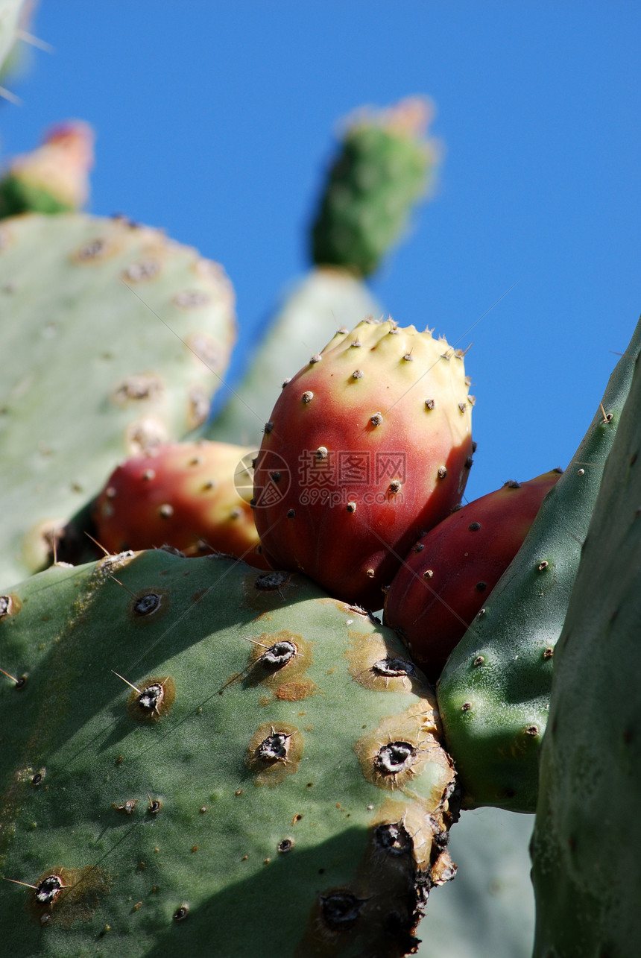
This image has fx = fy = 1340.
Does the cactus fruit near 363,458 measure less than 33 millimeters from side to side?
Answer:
No
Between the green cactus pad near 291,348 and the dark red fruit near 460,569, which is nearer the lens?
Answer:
The dark red fruit
